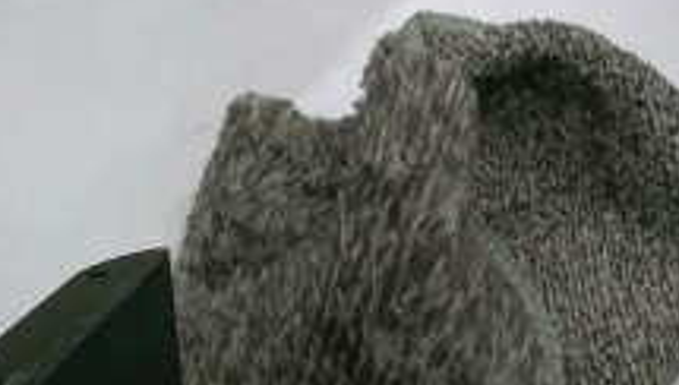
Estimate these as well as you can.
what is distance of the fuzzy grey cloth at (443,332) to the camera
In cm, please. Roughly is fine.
10 cm.

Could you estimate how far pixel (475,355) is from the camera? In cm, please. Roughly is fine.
11 cm.

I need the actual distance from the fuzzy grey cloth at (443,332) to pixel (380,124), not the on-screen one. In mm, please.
38 mm.

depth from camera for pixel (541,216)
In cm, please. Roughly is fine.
17 cm.

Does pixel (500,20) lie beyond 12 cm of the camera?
Yes.

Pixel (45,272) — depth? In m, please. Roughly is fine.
0.19 m.

